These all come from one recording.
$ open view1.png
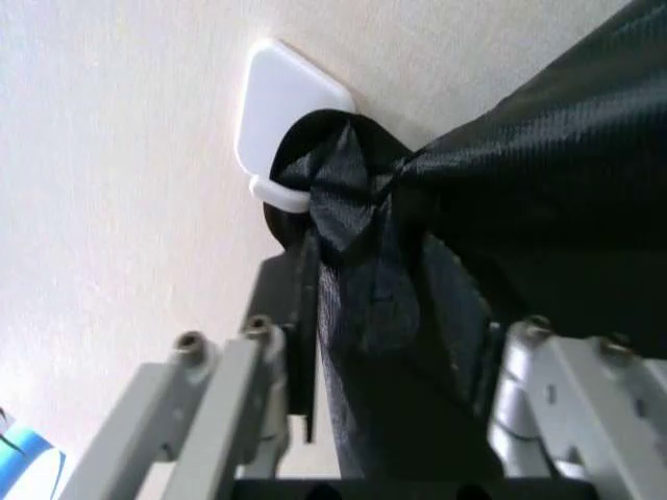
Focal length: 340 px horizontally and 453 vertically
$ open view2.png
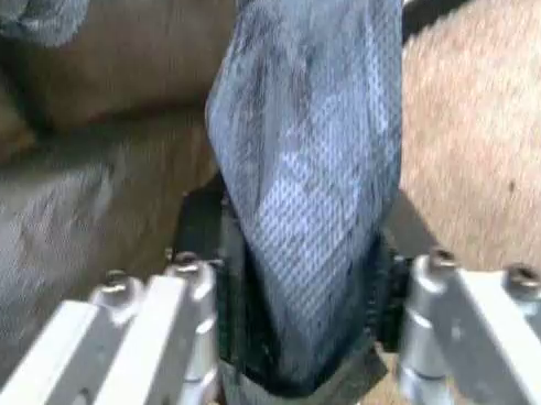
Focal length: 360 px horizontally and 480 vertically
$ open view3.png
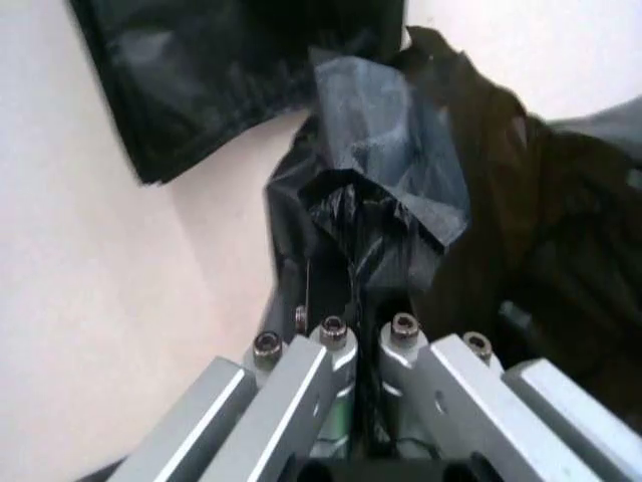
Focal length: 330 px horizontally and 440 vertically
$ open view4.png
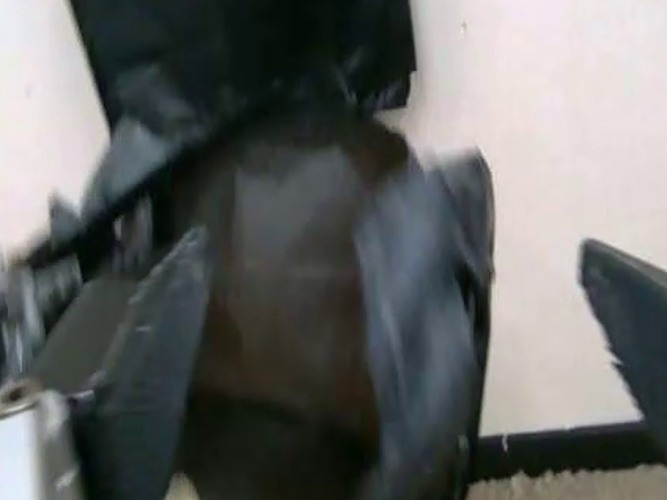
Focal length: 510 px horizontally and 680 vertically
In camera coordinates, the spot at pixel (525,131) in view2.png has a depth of 0.433 m.
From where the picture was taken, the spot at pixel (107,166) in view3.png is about 0.343 m away.
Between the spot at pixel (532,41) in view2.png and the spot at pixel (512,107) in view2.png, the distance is 0.079 m.
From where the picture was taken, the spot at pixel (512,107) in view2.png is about 0.451 m away.
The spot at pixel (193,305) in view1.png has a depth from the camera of 0.227 m.
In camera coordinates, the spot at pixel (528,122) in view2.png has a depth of 0.434 m.
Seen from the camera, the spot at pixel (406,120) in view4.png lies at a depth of 0.533 m.
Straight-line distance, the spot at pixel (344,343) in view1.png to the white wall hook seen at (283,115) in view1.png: 0.079 m.
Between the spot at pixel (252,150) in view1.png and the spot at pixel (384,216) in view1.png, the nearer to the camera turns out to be the spot at pixel (384,216) in view1.png.
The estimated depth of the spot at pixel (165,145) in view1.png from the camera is 0.179 m.
